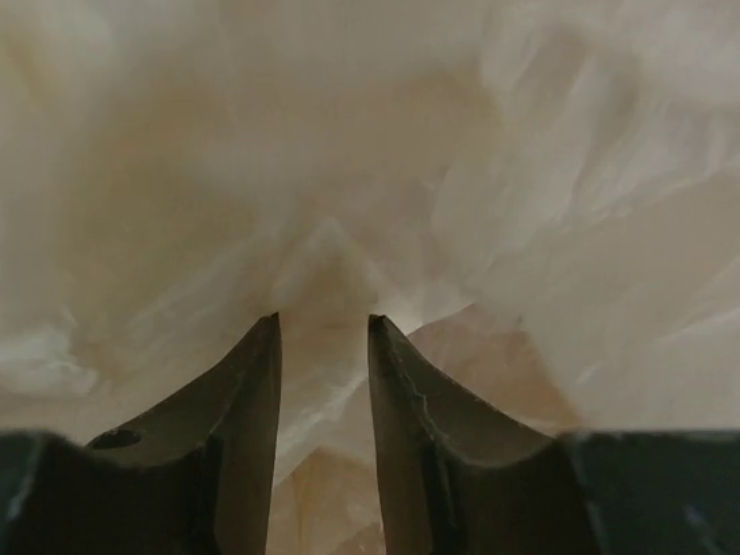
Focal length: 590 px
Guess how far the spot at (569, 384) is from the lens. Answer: About 17.9 cm
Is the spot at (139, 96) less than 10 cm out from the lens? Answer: No
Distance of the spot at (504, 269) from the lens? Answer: About 16.5 cm
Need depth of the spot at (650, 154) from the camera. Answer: About 15.9 cm
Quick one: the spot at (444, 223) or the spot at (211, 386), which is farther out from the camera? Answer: The spot at (444, 223)
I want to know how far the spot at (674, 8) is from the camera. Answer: About 14.7 cm
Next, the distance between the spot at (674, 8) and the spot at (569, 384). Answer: About 10.5 cm
